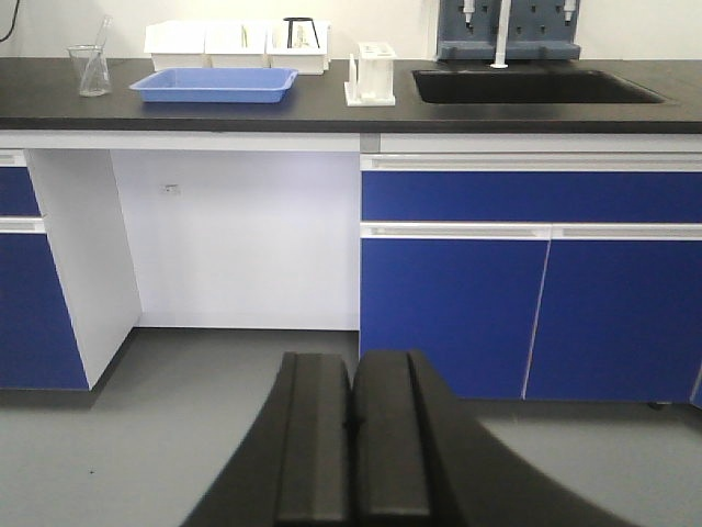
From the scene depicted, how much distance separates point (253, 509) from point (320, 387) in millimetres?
32

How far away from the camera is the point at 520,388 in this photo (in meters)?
1.28

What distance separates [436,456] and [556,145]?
1.04 m

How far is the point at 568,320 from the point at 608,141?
400 millimetres

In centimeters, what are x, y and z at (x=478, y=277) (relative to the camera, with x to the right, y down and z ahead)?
(27.5, 6.5, 116.4)

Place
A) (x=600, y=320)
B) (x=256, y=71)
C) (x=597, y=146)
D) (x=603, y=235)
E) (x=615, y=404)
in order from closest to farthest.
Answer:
(x=597, y=146), (x=603, y=235), (x=600, y=320), (x=256, y=71), (x=615, y=404)

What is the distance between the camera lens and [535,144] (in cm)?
102.8

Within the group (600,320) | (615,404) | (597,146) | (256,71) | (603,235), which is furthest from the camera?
(615,404)

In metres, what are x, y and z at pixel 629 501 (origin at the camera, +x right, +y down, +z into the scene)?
(0.581, 0.530, 1.143)

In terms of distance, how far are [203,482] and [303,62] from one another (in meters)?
1.04

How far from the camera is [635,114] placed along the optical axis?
3.373 ft

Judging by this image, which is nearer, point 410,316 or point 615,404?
point 410,316

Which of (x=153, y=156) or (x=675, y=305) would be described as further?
(x=153, y=156)

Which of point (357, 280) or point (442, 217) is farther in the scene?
point (357, 280)

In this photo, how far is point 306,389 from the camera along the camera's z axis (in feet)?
0.32

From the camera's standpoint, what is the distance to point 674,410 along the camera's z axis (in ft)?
4.52

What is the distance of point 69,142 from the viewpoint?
105.2 cm

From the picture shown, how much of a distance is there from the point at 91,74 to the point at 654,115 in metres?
1.14

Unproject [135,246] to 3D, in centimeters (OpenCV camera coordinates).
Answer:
(-61.7, -0.2, 156.7)

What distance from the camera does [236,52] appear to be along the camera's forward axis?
1400 millimetres

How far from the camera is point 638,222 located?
43.20 inches

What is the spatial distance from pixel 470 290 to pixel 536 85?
652 millimetres

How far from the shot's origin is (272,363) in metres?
1.58
